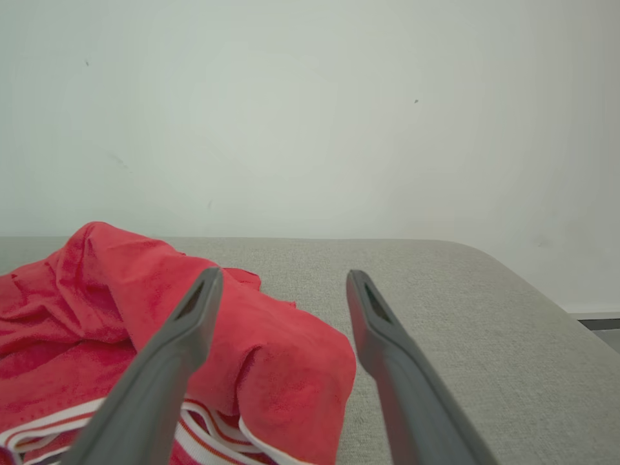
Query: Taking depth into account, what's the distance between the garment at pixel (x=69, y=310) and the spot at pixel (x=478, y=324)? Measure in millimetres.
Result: 331 mm
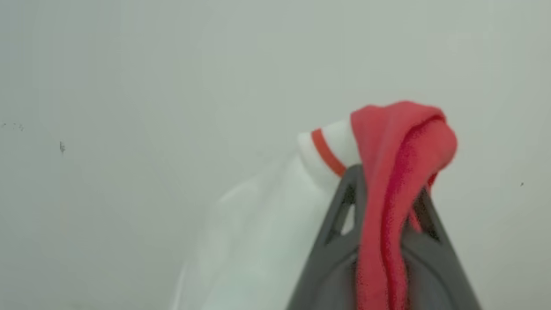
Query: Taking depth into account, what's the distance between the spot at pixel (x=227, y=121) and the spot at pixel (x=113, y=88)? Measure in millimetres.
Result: 101 mm
